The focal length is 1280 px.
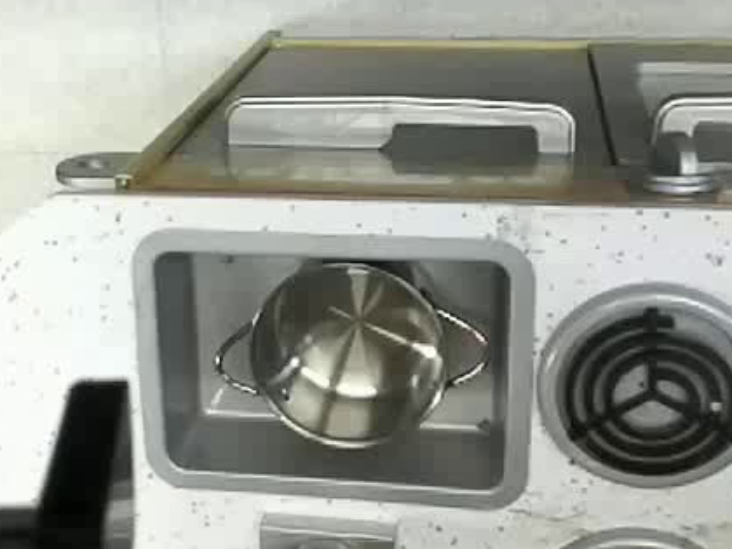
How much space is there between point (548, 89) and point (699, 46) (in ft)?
0.793

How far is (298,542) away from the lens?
34.49 inches

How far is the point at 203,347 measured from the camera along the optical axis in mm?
880

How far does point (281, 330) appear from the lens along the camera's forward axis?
2.824 feet

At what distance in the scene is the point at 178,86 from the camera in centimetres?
141.1

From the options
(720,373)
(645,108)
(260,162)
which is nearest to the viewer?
(720,373)

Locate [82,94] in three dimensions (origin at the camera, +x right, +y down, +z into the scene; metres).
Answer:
(-0.322, -0.204, 1.429)

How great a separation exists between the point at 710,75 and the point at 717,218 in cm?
41.3

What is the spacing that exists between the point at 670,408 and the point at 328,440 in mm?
227

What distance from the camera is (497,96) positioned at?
114.7 centimetres

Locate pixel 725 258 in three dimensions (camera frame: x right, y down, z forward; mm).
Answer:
(209, -9, 768)

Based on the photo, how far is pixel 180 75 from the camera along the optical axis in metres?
1.406

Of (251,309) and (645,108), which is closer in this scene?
(251,309)

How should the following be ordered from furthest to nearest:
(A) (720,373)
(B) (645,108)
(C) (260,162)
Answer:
(B) (645,108)
(C) (260,162)
(A) (720,373)

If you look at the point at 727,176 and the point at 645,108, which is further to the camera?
the point at 645,108

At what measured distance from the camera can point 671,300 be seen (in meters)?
0.776

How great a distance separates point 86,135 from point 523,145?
670 mm

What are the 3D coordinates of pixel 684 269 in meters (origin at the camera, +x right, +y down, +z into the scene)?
(0.186, -0.003, 0.772)

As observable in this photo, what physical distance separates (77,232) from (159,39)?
621 mm

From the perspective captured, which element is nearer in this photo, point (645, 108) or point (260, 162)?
point (260, 162)

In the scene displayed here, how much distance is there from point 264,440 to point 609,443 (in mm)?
234

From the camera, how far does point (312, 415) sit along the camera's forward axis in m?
0.874

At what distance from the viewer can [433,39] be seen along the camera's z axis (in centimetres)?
135.5
